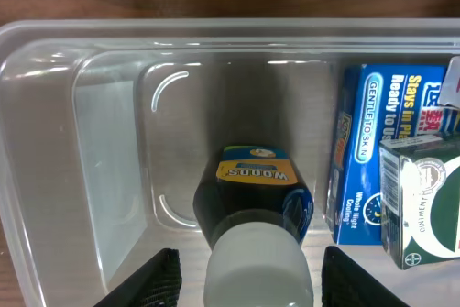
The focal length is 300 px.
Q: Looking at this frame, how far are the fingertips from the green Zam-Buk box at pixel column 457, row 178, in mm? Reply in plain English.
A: 105 millimeters, roughly.
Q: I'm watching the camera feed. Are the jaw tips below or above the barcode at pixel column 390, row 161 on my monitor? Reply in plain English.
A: In the picture, the jaw tips are below the barcode at pixel column 390, row 161.
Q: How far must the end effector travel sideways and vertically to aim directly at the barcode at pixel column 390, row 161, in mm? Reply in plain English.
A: Just 71 millimeters right and 8 millimeters up.
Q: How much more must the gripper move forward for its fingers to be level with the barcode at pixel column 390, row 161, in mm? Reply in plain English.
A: 56 millimeters.
